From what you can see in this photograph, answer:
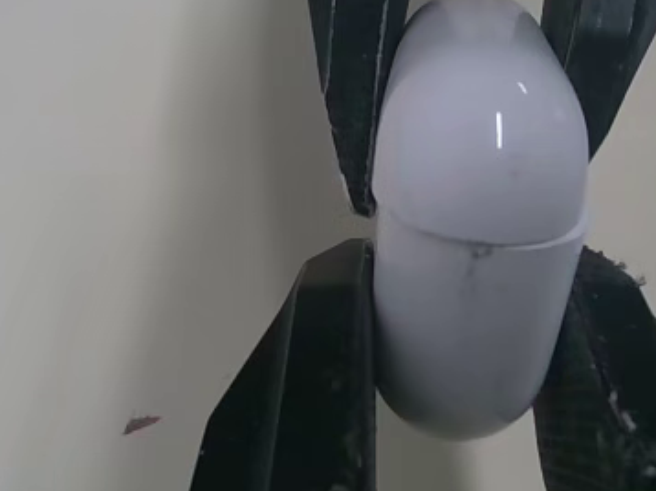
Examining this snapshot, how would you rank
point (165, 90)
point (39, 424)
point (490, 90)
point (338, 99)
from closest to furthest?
1. point (490, 90)
2. point (338, 99)
3. point (39, 424)
4. point (165, 90)

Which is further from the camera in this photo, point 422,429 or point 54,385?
point 54,385

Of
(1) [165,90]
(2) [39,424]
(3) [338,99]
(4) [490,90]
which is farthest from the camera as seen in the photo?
(1) [165,90]

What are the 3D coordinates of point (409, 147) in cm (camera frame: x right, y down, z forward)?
(0.7, -0.9, 6.5)

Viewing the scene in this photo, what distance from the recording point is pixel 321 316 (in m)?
0.072

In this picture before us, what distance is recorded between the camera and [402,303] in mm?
71

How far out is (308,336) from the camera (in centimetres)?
7.0

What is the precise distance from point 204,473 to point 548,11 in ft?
0.221

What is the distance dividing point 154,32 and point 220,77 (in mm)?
26

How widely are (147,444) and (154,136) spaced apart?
2.99 inches

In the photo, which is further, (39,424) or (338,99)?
(39,424)

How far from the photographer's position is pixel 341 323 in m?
0.071

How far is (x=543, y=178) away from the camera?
62mm

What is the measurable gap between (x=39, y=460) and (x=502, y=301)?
112 mm

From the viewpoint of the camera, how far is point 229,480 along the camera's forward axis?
63 millimetres

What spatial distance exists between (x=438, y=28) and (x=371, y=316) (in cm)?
3.1

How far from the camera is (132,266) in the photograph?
0.164 meters

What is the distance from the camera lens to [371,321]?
0.242 feet

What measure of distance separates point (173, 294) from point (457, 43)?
0.106 meters

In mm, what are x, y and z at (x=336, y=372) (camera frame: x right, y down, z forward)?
(1, 11, 65)

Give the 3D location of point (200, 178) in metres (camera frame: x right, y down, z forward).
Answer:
(-0.030, -0.016, 0.175)

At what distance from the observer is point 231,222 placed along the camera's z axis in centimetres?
16.9

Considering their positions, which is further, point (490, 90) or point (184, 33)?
point (184, 33)
